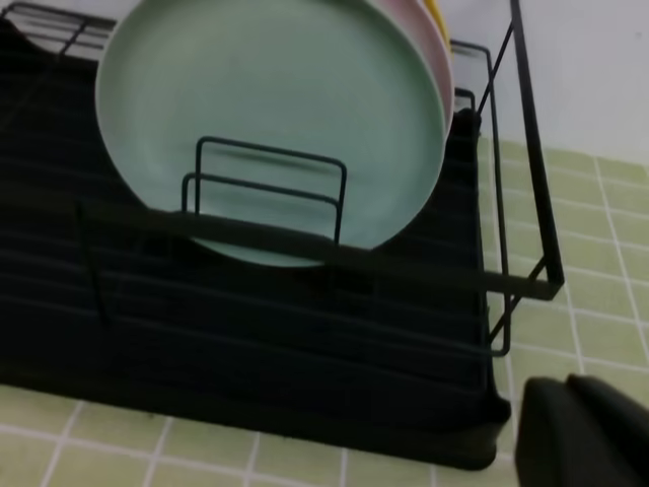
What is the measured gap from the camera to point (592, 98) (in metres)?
0.514

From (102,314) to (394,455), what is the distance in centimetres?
17.4

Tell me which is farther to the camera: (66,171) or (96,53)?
(96,53)

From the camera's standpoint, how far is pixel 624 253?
47.2 centimetres

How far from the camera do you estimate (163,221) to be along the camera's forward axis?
257 mm

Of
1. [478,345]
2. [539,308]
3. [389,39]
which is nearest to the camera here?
[389,39]

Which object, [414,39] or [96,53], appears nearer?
[414,39]

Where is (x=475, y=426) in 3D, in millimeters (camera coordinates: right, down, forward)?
(85, 87, 327)

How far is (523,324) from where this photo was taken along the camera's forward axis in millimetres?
408

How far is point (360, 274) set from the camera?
0.397 meters

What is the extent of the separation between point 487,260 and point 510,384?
100 millimetres

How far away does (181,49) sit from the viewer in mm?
298

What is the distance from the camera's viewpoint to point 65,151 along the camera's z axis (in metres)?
0.429

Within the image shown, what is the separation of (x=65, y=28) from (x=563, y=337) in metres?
0.454

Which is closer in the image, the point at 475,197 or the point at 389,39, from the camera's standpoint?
the point at 389,39

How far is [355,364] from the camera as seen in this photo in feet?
1.155

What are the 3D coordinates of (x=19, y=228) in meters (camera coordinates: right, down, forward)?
(-0.180, -0.020, 0.381)

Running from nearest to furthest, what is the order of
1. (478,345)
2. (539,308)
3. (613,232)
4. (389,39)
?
(389,39)
(478,345)
(539,308)
(613,232)

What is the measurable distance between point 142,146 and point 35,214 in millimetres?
103

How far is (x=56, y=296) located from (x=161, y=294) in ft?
0.190

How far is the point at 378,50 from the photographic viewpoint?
0.295 meters

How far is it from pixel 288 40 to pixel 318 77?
0.023m

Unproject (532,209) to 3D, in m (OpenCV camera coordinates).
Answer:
(0.172, -0.041, 0.486)
